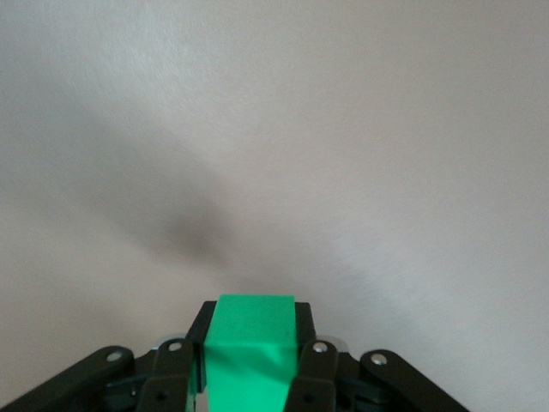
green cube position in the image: (250, 351)
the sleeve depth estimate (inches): no sleeve in view
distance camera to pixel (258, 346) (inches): 5
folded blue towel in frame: no
